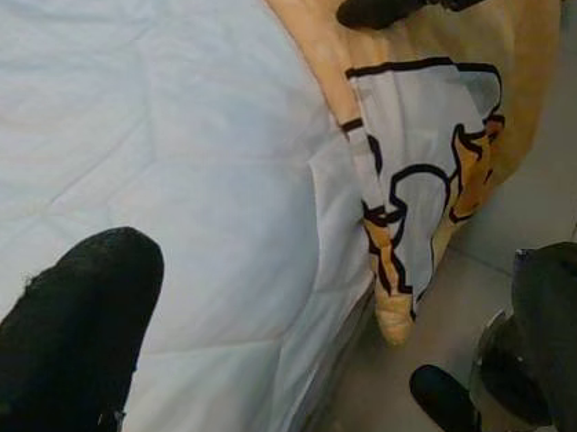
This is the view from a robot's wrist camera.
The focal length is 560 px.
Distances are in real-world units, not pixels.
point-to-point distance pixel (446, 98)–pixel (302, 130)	125 mm.
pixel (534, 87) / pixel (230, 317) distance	433 mm.
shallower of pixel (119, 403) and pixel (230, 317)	Pixel (119, 403).
